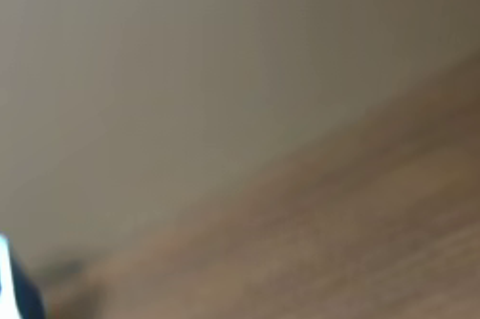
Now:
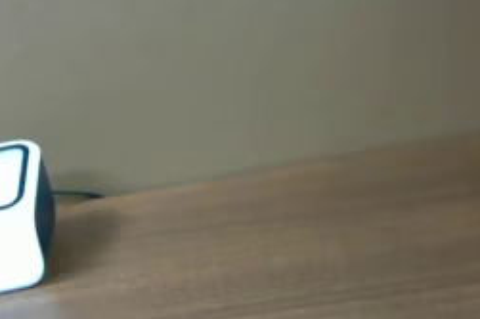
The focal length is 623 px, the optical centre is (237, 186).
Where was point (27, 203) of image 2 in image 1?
[7, 297]
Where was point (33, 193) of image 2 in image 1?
[10, 286]
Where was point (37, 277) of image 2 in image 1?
out of view
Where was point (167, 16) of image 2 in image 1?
[84, 81]
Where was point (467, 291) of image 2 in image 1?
[439, 244]
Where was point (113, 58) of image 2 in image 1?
[49, 137]
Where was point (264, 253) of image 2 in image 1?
[245, 272]
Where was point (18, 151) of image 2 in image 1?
out of view
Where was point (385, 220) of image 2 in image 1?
[349, 202]
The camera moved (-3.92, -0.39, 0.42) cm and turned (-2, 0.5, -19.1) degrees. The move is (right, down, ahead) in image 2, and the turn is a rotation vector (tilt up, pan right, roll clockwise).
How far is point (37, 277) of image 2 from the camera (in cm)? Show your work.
Match in image 1: out of view, so can't triangulate
Estimated depth ≈ 49.5 cm
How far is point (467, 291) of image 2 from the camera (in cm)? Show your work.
Match in image 1: (439, 244)
Lens distortion: small
With the camera's turn undone = (439, 244) rotated by (2, -0.5, 19.1) degrees = (406, 284)
Disparity in x = 406 - 467 = -61 px
Pixels from centre = 406 - 237 = 169 px
Depth = (focal length · move right - pixels from centre · move ahead) / disparity = (623 · (-3.92) - 169 · 0.42) / (-61) = (-2442.16 - 70.98) / (-61) = -2513.14 / (-61) = 41.2 cm
